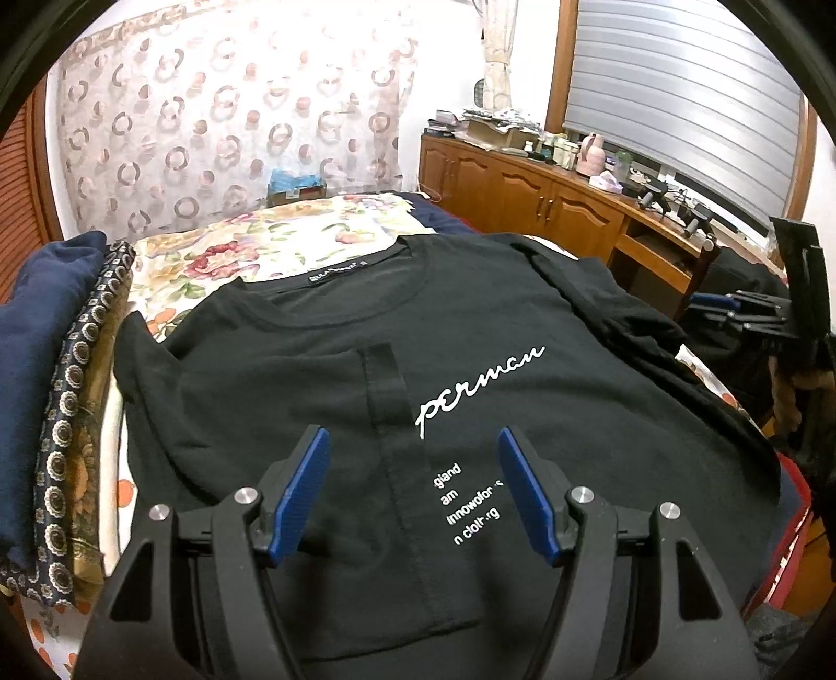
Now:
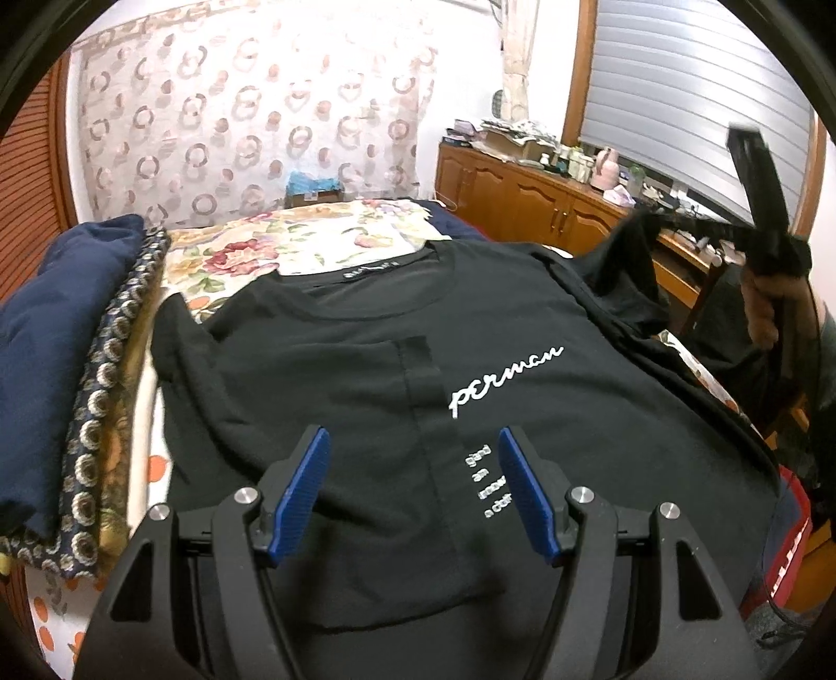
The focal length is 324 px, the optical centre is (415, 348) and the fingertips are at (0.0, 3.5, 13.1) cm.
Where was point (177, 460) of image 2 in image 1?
[140, 486]
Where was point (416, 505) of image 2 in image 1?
[378, 534]
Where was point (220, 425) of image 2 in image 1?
[176, 450]
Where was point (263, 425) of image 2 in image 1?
[221, 448]
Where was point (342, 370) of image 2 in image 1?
[304, 383]
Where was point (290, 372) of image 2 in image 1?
[249, 389]
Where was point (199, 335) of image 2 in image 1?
[158, 354]
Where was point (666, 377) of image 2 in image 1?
[661, 376]
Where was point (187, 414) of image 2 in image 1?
[147, 438]
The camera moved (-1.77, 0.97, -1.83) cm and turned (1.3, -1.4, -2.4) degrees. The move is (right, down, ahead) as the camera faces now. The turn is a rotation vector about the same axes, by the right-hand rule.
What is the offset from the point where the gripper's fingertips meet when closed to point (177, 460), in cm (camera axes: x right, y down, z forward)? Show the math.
In image 1: (140, 486)
Lens distortion: too large to triangulate
Depth by eye ≈ 13.1 cm
Right of the camera ≈ -12.7 cm
Down from the camera ≈ 6.0 cm
From the fingertips = (right, down, depth) - fingertips = (-12.7, 6.0, 13.1) - (0.0, 3.5, 13.1) = (-12.7, 2.5, 0.0) cm
Between the fingers? no
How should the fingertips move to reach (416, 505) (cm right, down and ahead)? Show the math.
In image 1: (378, 534)
Lens distortion: too large to triangulate
Depth by eye ≈ 14.8 cm
Right of the camera ≈ 0.1 cm
Down from the camera ≈ 7.8 cm
From the fingertips = (right, down, depth) - fingertips = (0.1, 7.8, 14.8) - (0.0, 3.5, 13.1) = (0.1, 4.3, 1.7) cm
Between the fingers? no
